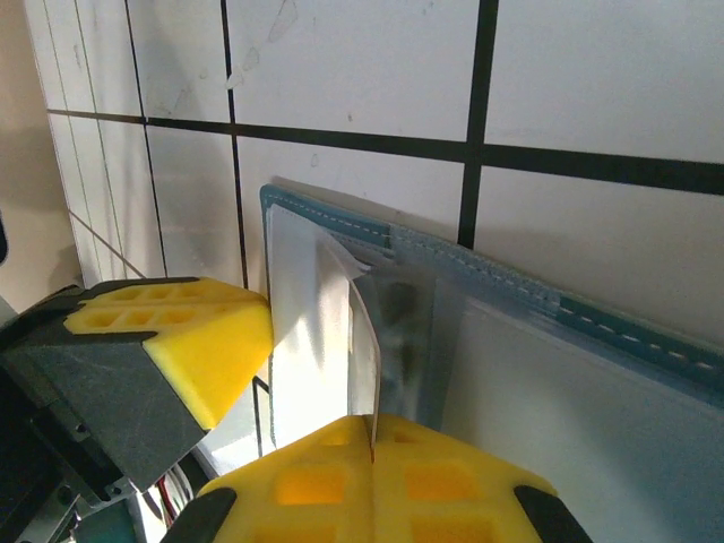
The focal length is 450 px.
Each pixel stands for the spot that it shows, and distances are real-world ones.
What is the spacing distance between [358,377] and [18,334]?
111mm

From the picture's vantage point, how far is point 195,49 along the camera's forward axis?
162mm

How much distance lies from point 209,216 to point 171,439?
0.297ft

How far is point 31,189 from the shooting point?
51.3cm

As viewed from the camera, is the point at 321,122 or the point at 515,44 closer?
the point at 515,44

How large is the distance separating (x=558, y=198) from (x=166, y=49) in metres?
0.175

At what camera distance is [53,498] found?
14.2cm

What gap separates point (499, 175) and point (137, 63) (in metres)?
0.204

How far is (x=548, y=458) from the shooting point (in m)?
0.084

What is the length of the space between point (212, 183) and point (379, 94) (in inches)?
3.97

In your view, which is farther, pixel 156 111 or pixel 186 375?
pixel 156 111

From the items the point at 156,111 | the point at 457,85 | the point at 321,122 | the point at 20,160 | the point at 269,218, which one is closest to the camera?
the point at 457,85

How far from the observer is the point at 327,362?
129mm

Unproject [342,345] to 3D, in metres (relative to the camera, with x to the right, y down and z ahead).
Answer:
(-0.005, 0.018, 0.120)

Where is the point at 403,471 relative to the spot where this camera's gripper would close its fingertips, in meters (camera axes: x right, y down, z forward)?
(0.004, -0.004, -0.024)

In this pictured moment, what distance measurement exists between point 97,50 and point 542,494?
1.019ft

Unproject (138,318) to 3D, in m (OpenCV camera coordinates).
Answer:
(-0.071, 0.013, 0.141)

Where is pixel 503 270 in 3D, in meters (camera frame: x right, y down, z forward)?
(0.026, -0.001, 0.083)

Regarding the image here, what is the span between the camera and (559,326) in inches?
2.99

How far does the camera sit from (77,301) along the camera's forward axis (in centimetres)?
15.4

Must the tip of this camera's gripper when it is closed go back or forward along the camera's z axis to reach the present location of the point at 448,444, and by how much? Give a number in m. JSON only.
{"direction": "back", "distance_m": 0.017}

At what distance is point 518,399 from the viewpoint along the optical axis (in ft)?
0.281

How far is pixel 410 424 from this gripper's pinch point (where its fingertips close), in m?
0.013

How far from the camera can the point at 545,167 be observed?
0.242ft

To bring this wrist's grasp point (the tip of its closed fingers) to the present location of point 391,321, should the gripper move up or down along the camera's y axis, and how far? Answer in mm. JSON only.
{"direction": "up", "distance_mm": 24}

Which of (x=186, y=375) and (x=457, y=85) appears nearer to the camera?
(x=457, y=85)

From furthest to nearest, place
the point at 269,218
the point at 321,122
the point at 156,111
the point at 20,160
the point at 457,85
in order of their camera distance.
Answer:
the point at 20,160, the point at 156,111, the point at 269,218, the point at 321,122, the point at 457,85
